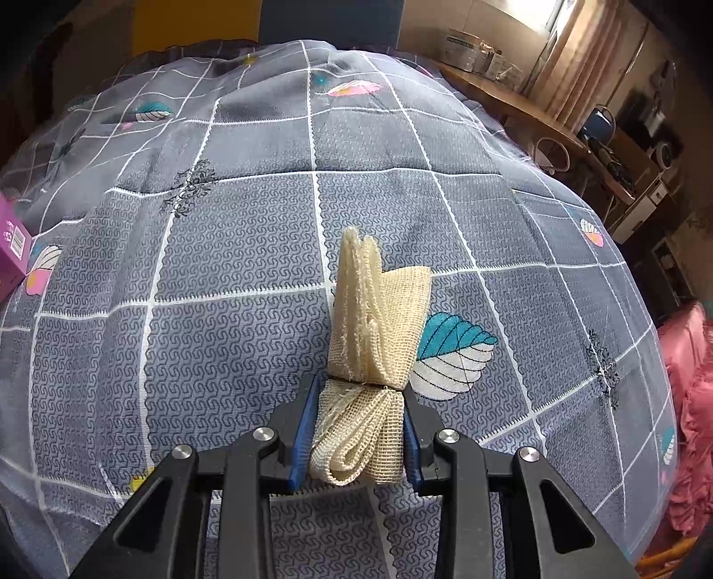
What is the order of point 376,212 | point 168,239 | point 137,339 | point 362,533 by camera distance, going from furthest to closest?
1. point 376,212
2. point 168,239
3. point 137,339
4. point 362,533

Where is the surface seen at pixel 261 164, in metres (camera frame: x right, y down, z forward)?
(-0.075, -0.120, 0.190)

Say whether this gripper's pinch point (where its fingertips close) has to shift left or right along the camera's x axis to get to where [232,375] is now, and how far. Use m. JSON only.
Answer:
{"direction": "left", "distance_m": 0.060}

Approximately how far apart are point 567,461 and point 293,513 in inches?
6.80

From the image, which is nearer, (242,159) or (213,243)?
(213,243)

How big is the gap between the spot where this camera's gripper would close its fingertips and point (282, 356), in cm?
3.9

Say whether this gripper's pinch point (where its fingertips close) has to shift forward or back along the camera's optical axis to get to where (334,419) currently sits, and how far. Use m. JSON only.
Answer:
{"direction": "back", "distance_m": 0.040}

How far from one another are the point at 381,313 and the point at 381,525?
3.81 inches

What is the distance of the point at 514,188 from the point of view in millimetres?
250

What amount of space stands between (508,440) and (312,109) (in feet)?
1.09

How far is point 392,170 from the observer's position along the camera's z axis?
0.21 meters

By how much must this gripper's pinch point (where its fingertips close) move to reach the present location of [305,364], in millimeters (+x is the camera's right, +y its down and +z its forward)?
(-25, -10, 2)

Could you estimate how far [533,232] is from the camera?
0.699 ft

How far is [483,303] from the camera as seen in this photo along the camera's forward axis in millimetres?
166

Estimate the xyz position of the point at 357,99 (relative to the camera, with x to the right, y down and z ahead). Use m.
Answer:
(0.004, -0.240, 0.241)

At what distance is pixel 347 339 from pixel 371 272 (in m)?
0.03

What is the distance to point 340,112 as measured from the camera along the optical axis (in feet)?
0.75

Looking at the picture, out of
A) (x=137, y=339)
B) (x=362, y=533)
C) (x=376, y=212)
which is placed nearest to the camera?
(x=362, y=533)

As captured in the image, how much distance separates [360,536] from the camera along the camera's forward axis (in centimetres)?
9.2

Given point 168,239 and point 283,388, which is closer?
point 283,388

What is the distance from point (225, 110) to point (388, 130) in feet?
0.58

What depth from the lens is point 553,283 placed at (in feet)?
0.62

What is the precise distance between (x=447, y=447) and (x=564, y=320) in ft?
0.59

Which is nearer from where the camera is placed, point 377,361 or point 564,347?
point 377,361

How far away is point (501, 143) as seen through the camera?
17.50 inches

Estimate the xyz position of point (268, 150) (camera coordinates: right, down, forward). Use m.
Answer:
(-0.073, -0.138, 0.197)

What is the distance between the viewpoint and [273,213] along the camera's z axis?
171mm
